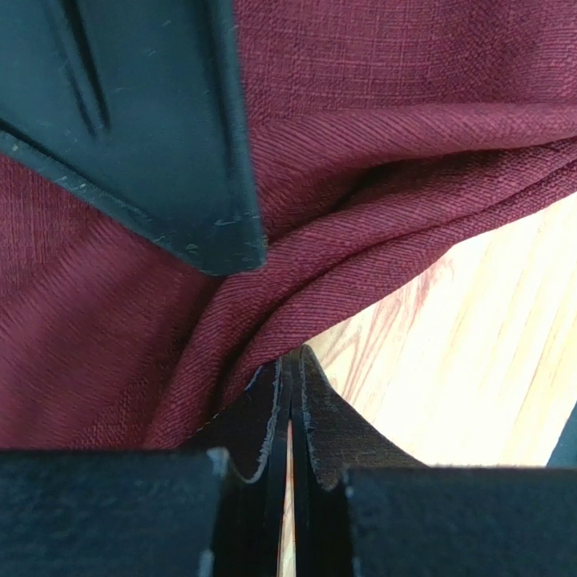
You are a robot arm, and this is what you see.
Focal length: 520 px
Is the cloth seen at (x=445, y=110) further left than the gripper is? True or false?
false

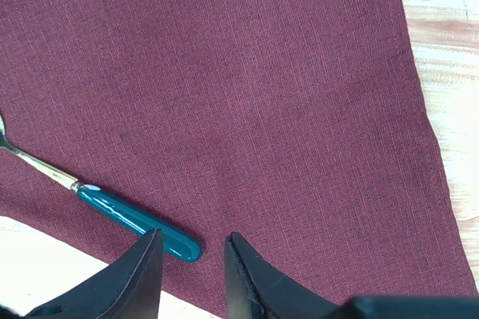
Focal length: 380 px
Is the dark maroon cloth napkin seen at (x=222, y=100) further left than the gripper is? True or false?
false

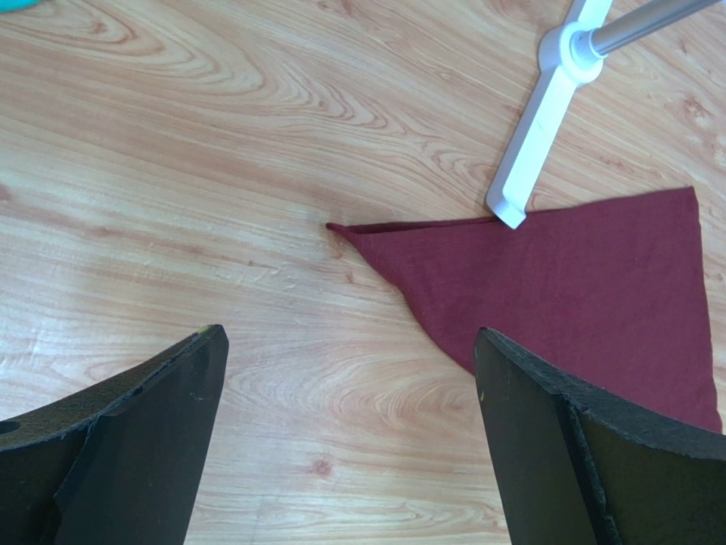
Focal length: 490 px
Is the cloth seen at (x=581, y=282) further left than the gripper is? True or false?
false

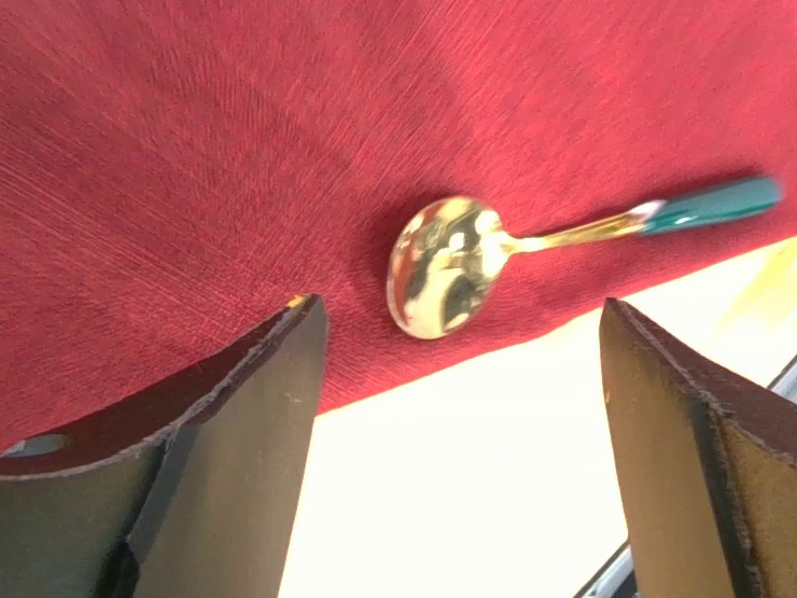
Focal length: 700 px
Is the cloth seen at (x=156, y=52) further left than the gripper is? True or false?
true

